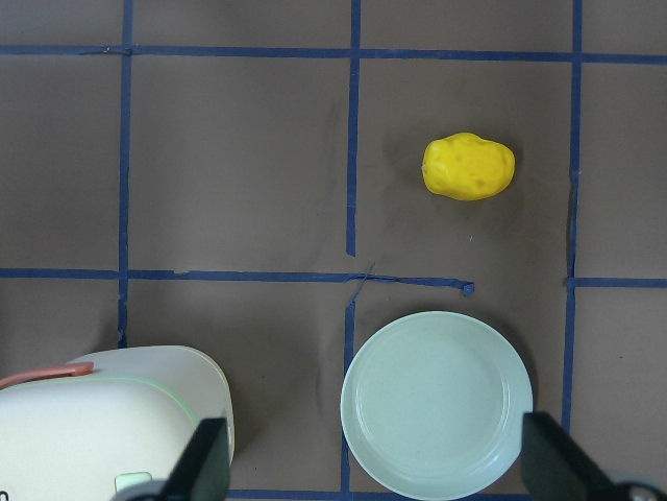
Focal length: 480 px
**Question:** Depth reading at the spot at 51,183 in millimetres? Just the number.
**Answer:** 517

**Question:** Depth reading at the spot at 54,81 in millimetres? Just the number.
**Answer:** 513

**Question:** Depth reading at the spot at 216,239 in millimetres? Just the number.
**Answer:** 519

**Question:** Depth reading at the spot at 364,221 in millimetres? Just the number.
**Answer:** 518

